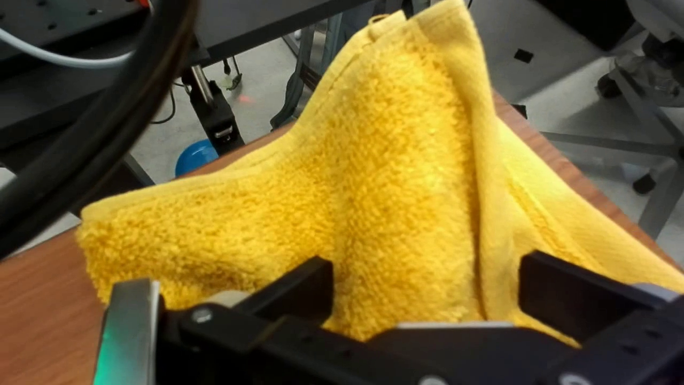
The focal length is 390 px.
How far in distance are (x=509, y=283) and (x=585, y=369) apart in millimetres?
82

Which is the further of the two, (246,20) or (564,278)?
(246,20)

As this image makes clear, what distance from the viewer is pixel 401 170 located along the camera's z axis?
143mm

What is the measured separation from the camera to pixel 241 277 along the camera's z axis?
0.149 metres

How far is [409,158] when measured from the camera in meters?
0.143

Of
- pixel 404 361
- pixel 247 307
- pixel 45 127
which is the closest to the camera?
pixel 404 361

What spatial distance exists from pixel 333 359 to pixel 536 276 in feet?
0.302

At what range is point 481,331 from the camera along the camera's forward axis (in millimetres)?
95

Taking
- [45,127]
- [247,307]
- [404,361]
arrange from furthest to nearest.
1. [45,127]
2. [247,307]
3. [404,361]

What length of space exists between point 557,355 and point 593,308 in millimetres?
26

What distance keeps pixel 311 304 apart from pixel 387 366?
0.027 metres

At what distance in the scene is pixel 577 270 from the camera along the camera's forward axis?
0.408 feet

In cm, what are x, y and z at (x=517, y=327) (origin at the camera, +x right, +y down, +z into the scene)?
(4.3, 3.3, 9.7)

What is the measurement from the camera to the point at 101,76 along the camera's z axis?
9.46 inches

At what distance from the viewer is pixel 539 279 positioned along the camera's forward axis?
0.138 m

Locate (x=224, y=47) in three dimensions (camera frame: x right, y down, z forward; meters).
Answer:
(-0.080, -0.098, 0.262)

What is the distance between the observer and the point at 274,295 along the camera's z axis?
0.370ft

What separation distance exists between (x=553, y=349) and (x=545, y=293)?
0.065 m

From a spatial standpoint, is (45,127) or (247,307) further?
(45,127)

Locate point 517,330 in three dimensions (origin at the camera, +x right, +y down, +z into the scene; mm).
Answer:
(42, 33, 96)

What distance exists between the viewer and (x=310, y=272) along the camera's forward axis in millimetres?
121

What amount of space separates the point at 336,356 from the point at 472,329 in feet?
0.118
